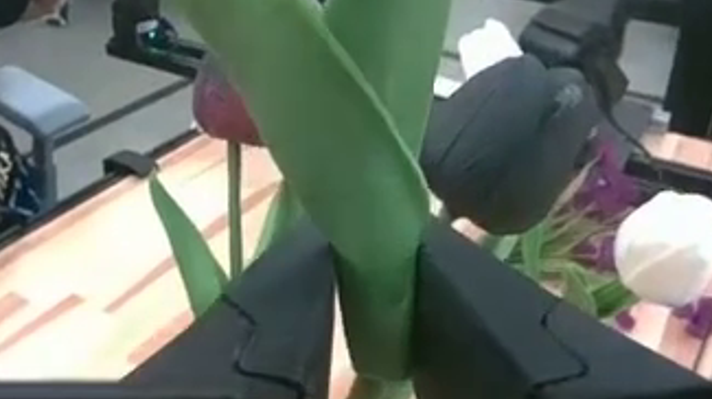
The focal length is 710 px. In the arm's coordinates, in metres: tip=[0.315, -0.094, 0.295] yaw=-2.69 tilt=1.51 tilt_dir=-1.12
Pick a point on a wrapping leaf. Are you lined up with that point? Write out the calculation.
Wrapping leaf: pixel (380, 290)
Spot straight below the gripper: (364, 233)
Offset right in the picture ~ 0.000 m
Offset up in the picture ~ -0.016 m
Picture right, in the arm's axes = (cos(yaw), sin(yaw)) = (cos(-2.69), sin(-2.69)) = (-0.900, -0.436)
Picture up, in the arm's axes = (-sin(yaw), cos(yaw)) = (0.436, -0.900)
Move = offset right * picture right + offset up * picture up = 0.000 * (-0.900, -0.436) + (-0.016) * (0.436, -0.900) = (-0.007, 0.014) m
New position = tip + move = (0.315, -0.094) + (-0.007, 0.014) = (0.308, -0.080) m
Distance to move = sqrt((-0.007)**2 + 0.014**2) = 0.016 m
Lined up (within 0.02 m)? 0.016 < 0.02, so yes
